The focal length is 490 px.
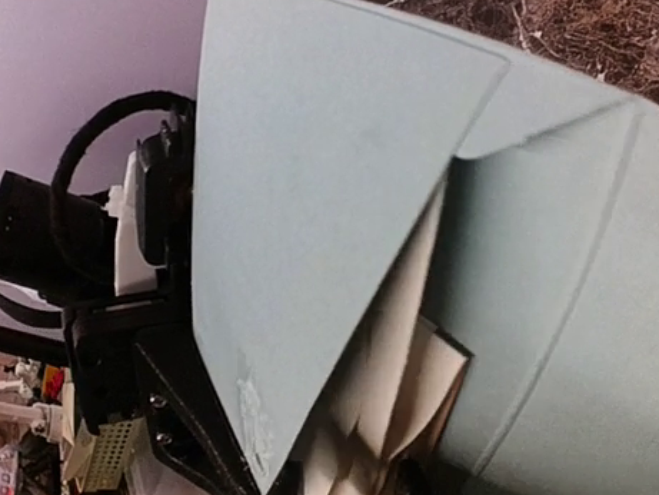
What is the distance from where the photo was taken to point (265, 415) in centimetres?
11.8

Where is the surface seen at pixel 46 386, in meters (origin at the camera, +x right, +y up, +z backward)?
(-0.754, -0.374, -1.124)

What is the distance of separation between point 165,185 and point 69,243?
0.11 m

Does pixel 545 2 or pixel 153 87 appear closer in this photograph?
pixel 545 2

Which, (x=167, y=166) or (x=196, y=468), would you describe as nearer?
(x=167, y=166)

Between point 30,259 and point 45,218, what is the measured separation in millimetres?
22

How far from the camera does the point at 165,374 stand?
16.1 cm

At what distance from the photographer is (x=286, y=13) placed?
0.280 feet

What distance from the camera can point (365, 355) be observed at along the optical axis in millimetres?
81

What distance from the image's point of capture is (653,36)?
25.9 centimetres

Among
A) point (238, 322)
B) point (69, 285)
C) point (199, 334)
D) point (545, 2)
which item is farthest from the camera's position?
point (545, 2)

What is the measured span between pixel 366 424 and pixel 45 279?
0.20 meters

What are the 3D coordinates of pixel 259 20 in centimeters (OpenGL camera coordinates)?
(-1.5, 4.7, -9.5)

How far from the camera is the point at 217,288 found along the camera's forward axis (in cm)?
13.7

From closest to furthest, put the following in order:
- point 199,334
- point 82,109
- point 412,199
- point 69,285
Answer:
point 412,199, point 199,334, point 69,285, point 82,109

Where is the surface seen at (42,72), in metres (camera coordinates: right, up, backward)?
(-0.368, 0.219, -0.525)

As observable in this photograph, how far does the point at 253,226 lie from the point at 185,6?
57.9 centimetres

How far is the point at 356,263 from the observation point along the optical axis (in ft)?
0.26

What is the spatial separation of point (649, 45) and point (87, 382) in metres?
0.38

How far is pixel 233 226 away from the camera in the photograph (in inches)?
4.69

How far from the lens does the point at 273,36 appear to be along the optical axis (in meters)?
0.09

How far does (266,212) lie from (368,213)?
33 mm

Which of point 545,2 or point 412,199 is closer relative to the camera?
point 412,199
